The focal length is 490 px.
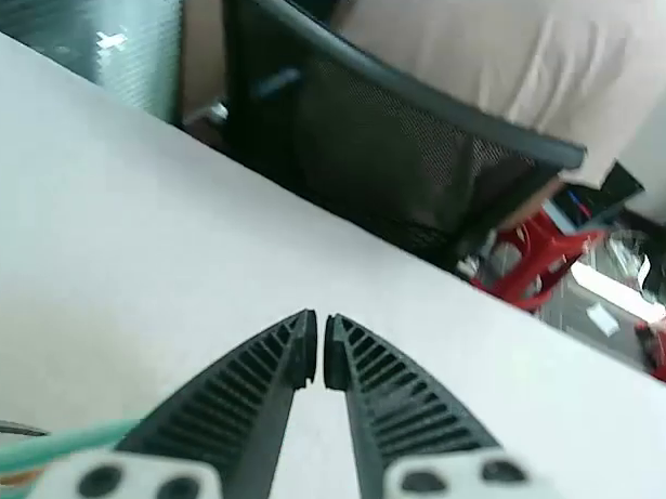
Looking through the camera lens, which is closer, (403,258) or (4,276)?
(4,276)

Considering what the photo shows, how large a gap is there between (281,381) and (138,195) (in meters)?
0.434

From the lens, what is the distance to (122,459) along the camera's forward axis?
77 mm

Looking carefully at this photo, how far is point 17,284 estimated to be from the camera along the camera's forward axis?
396mm

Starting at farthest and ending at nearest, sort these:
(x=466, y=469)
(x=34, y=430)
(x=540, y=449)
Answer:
(x=540, y=449), (x=34, y=430), (x=466, y=469)

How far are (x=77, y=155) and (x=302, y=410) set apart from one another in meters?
0.342

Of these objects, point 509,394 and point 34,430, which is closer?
point 34,430

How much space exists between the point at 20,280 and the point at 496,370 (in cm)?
44.7

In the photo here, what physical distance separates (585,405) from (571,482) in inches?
3.74

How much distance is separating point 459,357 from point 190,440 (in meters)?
0.448

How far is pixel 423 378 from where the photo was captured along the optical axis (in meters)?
0.105

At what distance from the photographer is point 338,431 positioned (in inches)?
16.05

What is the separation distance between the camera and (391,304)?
516 mm

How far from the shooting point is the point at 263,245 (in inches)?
20.03

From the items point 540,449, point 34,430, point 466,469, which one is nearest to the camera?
point 466,469

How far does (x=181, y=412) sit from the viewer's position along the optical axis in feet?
0.307

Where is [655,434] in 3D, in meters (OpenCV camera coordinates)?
(0.351, 0.201, 0.526)

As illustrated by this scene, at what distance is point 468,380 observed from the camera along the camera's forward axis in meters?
0.486

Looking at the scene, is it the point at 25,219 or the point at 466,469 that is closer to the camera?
the point at 466,469

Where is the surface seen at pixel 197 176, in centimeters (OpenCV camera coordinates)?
(-14.9, -8.0, 54.1)

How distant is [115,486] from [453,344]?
468 mm

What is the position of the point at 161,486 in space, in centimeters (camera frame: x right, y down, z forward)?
(-2.5, 3.4, 7.2)

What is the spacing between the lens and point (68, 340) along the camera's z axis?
1.251 feet
